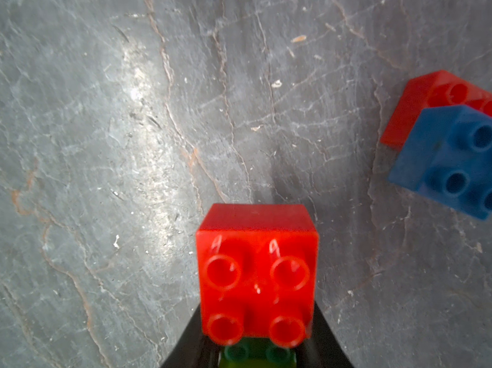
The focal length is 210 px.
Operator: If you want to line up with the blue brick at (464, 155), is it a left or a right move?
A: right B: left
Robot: A
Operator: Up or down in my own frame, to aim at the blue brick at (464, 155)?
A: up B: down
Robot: A
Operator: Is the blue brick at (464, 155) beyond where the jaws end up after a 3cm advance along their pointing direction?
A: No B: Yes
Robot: A
